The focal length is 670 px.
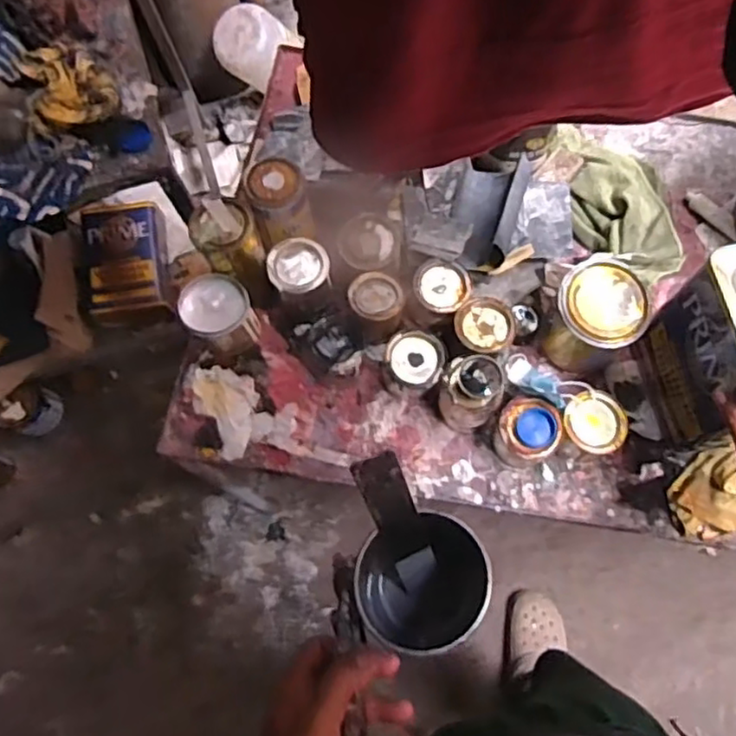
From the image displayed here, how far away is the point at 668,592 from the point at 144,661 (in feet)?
3.670

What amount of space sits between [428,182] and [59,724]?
4.389 ft

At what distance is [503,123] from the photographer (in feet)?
1.160

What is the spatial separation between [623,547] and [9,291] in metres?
1.370

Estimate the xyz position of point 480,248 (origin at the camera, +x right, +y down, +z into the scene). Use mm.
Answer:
(149, -157, 856)

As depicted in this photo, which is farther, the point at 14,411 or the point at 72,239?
the point at 72,239

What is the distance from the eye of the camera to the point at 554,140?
90.3 centimetres

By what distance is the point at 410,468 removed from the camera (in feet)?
2.706

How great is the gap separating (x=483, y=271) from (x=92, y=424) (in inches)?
44.72

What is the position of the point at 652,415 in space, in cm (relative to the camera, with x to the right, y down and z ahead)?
(35.7, 5.8, 81.1)

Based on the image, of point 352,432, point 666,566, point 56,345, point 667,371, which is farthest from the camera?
point 56,345

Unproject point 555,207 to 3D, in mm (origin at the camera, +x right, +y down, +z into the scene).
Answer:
(247, -211, 848)

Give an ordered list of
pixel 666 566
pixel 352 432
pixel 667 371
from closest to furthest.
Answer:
pixel 667 371 < pixel 352 432 < pixel 666 566

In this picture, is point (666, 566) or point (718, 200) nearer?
point (718, 200)

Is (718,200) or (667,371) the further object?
(718,200)

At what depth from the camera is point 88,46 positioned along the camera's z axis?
967mm

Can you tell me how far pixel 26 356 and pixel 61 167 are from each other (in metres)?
0.666

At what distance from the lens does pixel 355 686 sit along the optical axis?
0.442 metres

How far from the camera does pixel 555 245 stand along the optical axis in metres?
0.835

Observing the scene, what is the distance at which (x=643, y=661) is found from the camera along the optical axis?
4.554 ft

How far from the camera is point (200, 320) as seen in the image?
2.604 ft

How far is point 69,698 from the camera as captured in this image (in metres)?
1.502

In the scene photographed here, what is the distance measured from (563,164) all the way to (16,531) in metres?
1.358
